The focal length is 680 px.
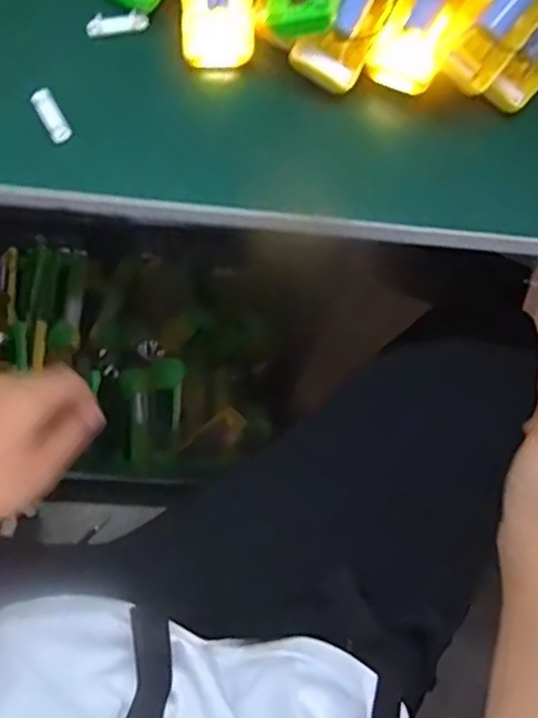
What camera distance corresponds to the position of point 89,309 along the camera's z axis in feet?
3.74

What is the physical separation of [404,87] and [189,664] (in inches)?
15.24

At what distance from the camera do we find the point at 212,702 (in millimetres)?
419

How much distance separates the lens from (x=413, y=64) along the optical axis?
1.421 ft

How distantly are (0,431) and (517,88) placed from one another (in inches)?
15.14

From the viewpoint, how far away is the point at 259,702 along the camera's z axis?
16.47 inches

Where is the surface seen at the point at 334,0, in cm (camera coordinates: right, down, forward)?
(3.7, -20.6, 40.7)

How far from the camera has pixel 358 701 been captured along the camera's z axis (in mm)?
424

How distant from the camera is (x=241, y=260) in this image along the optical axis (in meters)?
1.22

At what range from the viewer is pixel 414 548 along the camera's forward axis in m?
0.45

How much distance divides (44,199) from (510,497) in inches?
12.89

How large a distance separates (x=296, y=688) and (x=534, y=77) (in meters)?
0.41

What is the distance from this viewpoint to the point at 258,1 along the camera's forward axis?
0.45 metres

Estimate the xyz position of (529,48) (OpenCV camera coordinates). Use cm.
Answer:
(15.4, -18.3, 42.0)

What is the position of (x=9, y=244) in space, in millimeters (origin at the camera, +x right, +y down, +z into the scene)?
(-462, -200, 1213)

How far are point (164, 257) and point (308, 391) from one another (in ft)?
1.43

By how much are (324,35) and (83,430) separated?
0.29 m

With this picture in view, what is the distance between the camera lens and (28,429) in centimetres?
41.5
